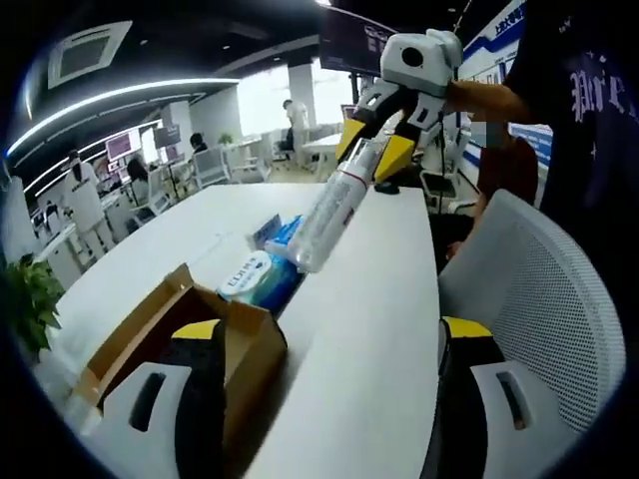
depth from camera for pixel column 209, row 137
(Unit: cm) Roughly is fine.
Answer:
It's 534 cm away.
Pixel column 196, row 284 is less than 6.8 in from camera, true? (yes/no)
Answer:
No.
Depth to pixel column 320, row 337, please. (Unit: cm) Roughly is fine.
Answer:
29 cm from the camera.
